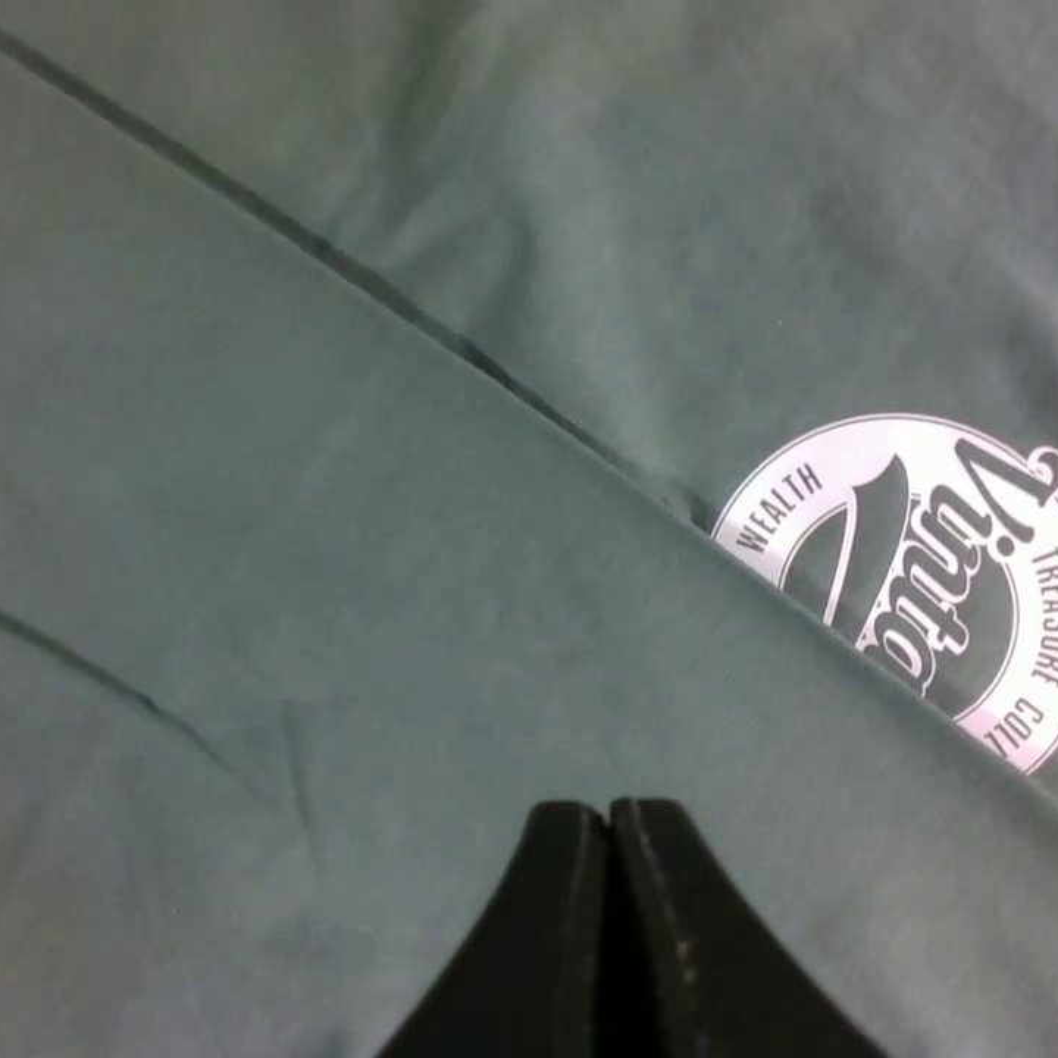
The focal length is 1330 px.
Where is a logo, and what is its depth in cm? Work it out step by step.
Location: (897, 519)
Endpoints: (867, 657), (1019, 453)
Apparent span = √((1019 - 867)² + (657 - 453)²) = 254 px
Actual span ≈ 5.3 cm
Distance from the camera = focal length × actual span / apparent span = 1330 × 5.3 / 254 = 27.8 cm
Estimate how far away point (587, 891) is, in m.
0.096
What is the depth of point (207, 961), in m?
0.280
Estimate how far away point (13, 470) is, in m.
0.290
